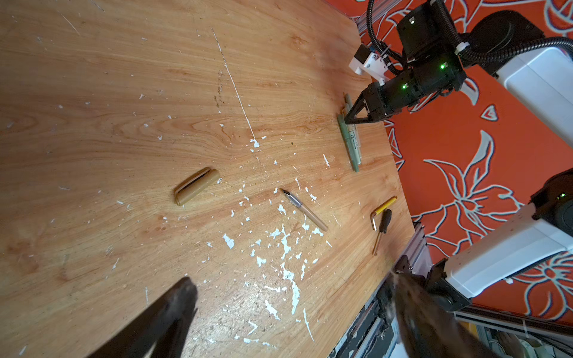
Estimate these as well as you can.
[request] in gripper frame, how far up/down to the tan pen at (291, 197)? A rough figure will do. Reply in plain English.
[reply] You'd move 10 cm down.
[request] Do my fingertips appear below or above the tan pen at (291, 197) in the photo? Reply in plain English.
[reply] The fingertips appear below the tan pen at (291, 197) in the photo.
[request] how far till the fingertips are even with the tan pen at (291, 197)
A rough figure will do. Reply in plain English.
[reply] 22 cm along the approach axis.
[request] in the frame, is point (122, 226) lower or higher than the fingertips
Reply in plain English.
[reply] In the frame, point (122, 226) appears higher than the fingertips.
